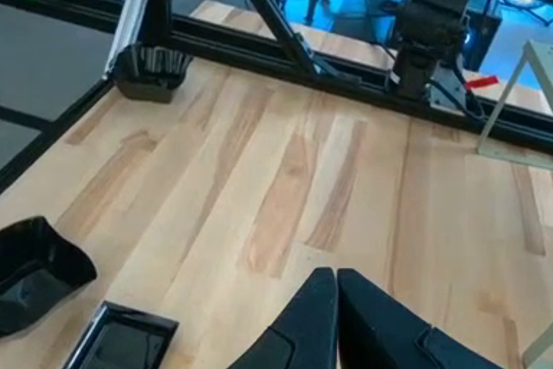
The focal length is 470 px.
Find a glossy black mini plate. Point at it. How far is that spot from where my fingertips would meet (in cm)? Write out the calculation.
Where the fingertips would meet: at (346, 293), depth ≈ 10.9 cm
Glossy black mini plate: at (123, 345), depth ≈ 34.6 cm
Ahead = object depth − fingertip depth = 34.6 − 10.9 = 23.7 cm
Right of the fingertips ≈ -14.3 cm
Down from the fingertips ≈ 7.9 cm
Total distance = √(ahead² + right² + down²) = √(23.7² + (-14.3)² + 7.9²) = 28.8 cm
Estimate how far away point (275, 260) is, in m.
0.436
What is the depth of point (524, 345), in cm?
41.5
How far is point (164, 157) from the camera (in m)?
0.507
